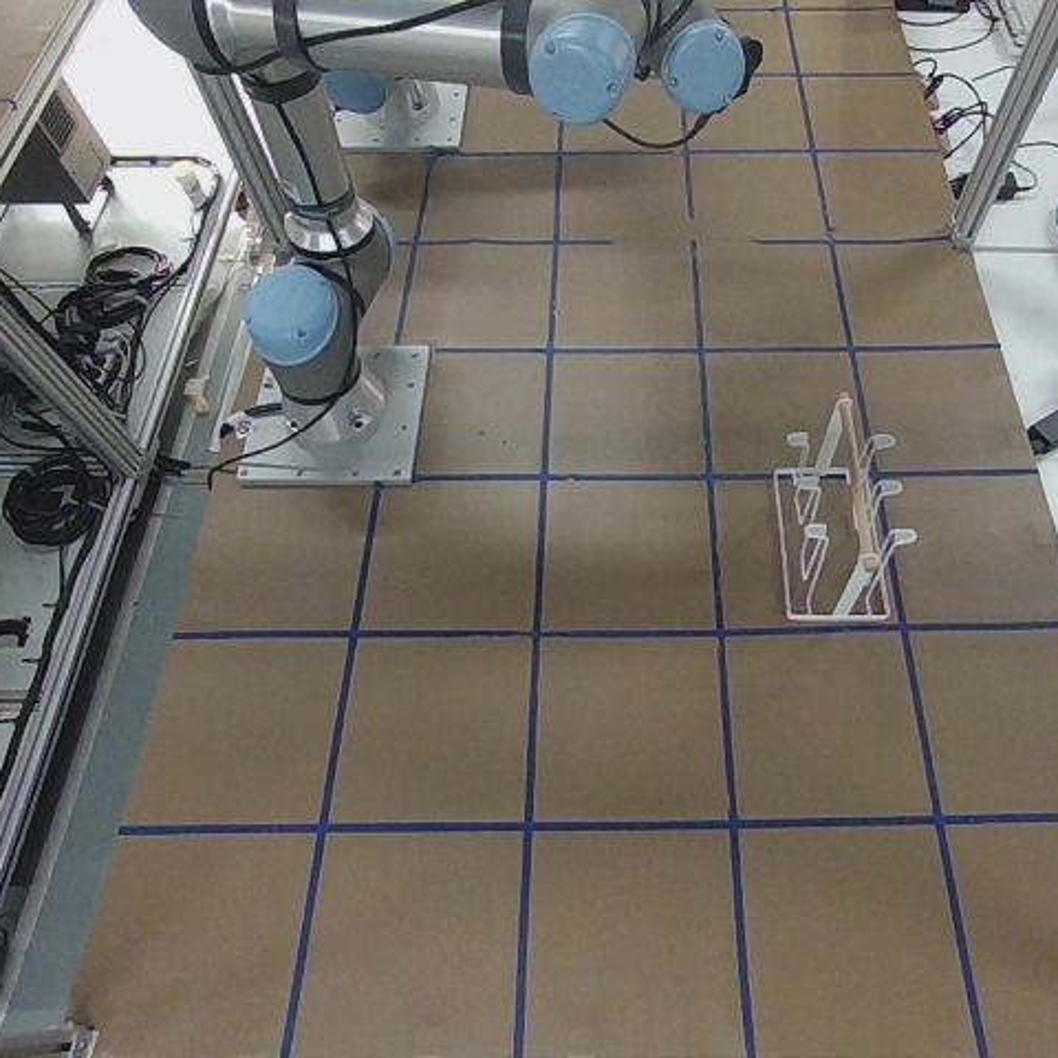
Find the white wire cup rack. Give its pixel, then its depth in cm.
(834, 554), 111.4 cm
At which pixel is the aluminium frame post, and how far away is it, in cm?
(1041, 60), 112.2 cm
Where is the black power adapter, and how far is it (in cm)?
(1050, 430), 128.5 cm
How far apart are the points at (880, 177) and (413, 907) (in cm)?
141.1
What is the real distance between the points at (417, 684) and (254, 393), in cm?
55.3
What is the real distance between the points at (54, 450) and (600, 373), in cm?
149.5
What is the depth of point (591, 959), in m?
0.878
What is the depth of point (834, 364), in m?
1.282
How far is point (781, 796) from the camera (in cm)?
95.9
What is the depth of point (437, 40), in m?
0.649
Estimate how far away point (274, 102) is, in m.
0.887
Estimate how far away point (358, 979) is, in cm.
87.1
